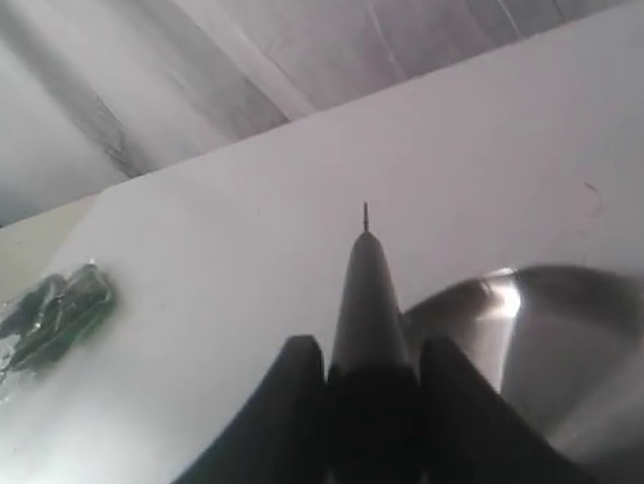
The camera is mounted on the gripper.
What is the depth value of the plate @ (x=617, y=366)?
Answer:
345 millimetres
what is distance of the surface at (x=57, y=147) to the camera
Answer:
1252 millimetres
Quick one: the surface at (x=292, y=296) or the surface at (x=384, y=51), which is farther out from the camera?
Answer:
The surface at (x=384, y=51)
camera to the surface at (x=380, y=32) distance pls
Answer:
755 millimetres
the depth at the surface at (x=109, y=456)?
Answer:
589 millimetres
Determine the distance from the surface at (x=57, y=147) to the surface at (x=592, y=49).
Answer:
1001 millimetres
